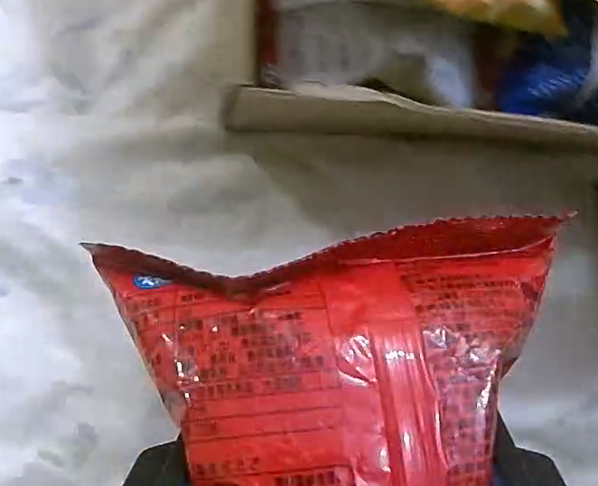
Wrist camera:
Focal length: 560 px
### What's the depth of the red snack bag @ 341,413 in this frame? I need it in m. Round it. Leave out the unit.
0.09

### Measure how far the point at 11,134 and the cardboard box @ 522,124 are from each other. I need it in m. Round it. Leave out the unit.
0.20

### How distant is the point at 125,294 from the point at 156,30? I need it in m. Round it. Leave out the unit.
0.18

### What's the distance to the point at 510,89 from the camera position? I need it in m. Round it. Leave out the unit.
0.21

